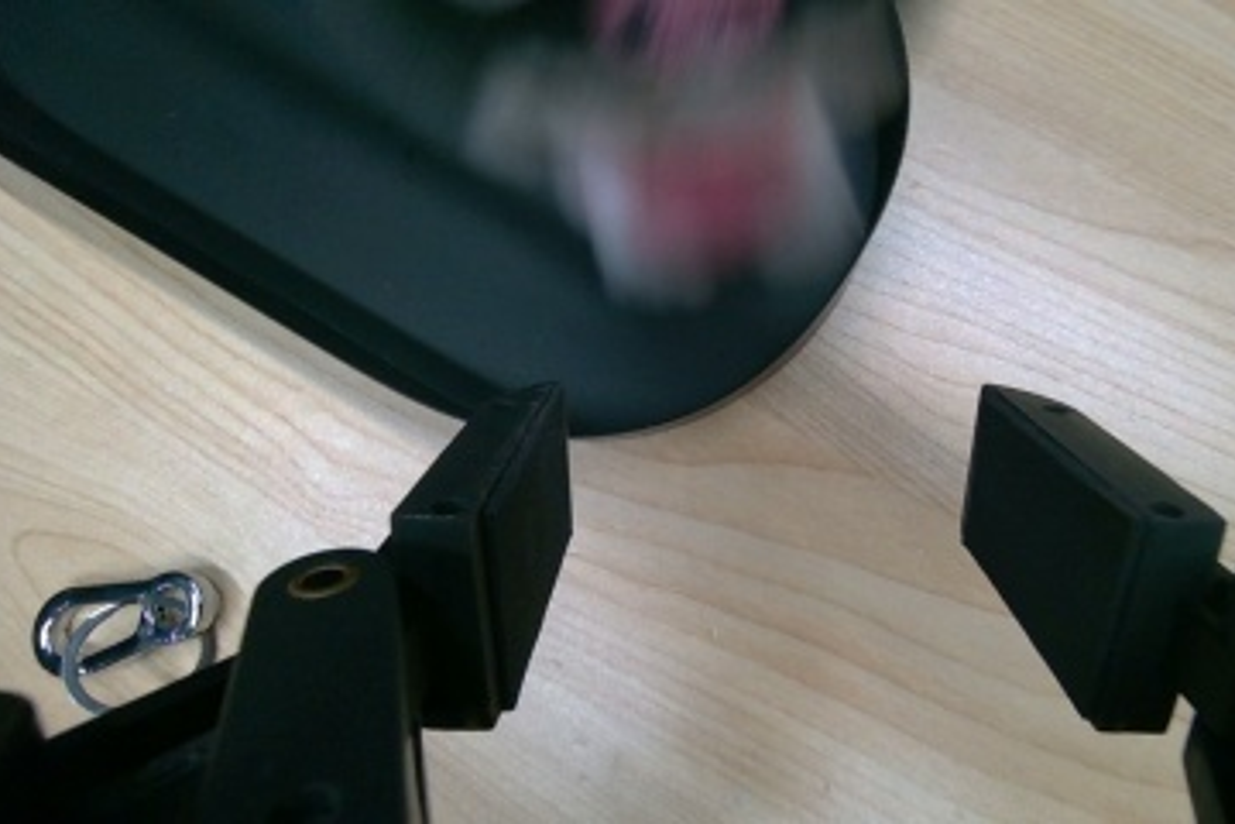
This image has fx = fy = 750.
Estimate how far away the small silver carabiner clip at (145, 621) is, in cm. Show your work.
Actual size: about 4.7 cm
Edge pixels: (45, 667), (214, 591)
Size in the image = sqrt((214 - 45)^2 + (667 - 591)^2) = 185 px
Distance = focal length * actual size / size in the image = 750 * 4.7 / 185 = 19.1 cm
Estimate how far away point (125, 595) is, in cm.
18.9
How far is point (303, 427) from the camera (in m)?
0.20
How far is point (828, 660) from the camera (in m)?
0.19
